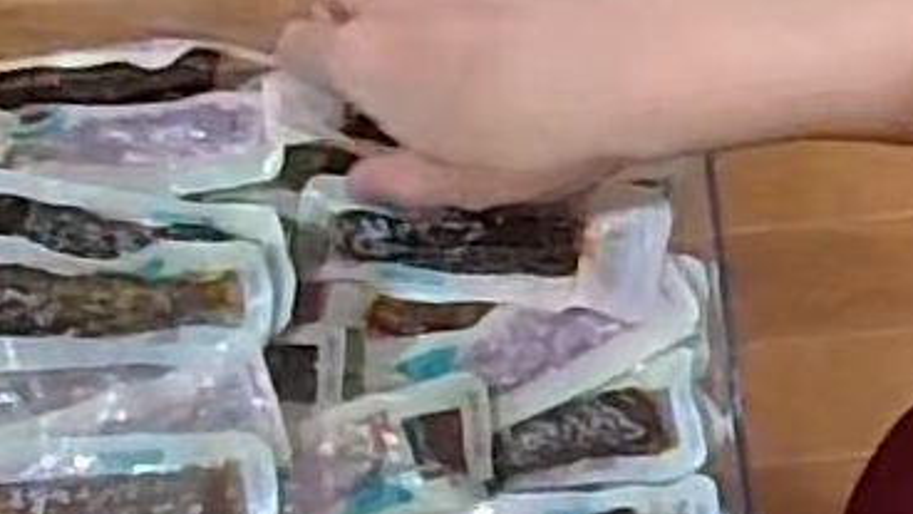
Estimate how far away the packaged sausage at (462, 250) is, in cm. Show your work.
Edges: (297, 222), (669, 255)
Actual size ≈ 11.5 cm
Size in pixels = √((669 − 297)² + (255 − 222)²) = 373 px
Focal length ≈ 1570 px
Distance = focal length × actual size / size in pixels = 1570 × 11.5 / 373 = 48.4 cm
